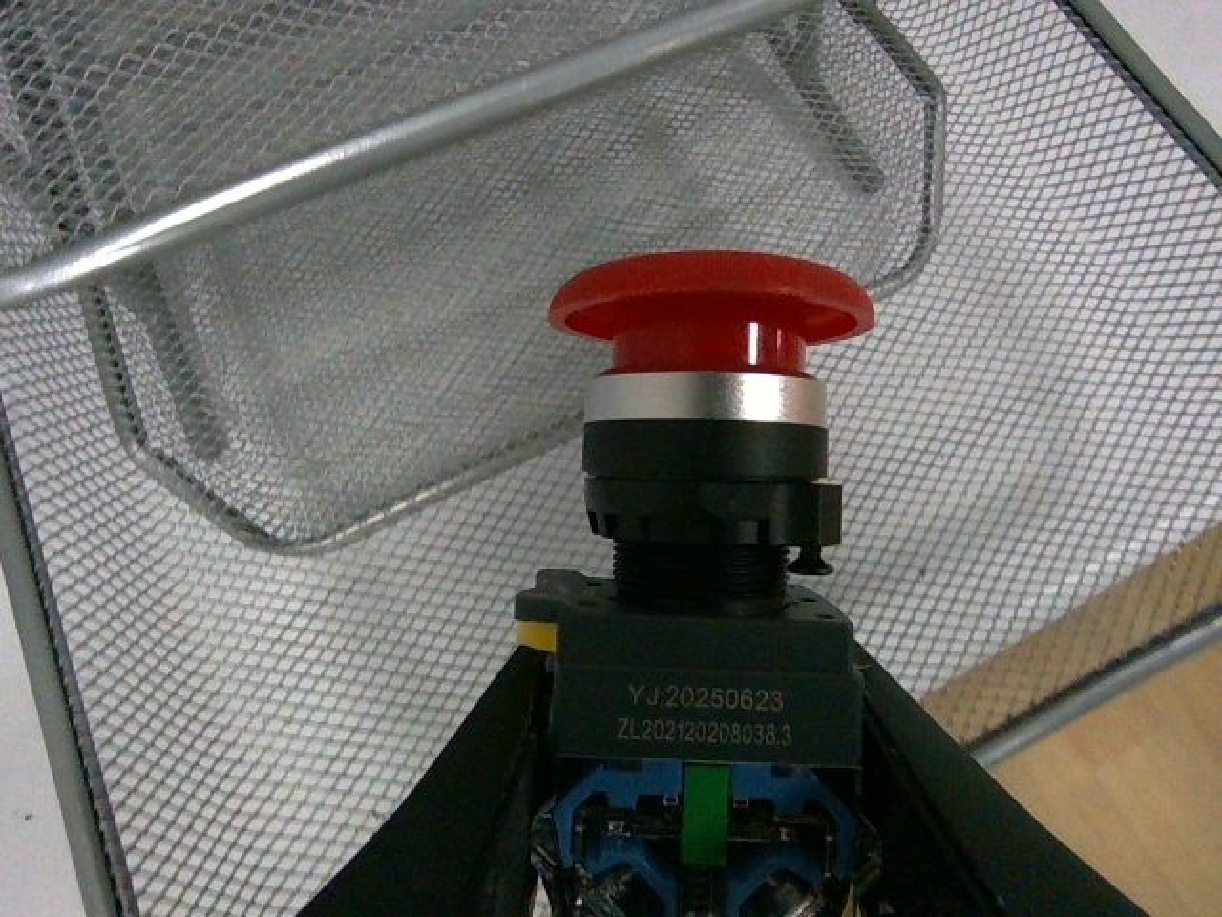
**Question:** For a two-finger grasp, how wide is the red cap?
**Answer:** 1.2 centimeters

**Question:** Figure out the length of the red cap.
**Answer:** 3.6 centimeters

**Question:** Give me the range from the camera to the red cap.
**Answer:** 8.0 centimeters

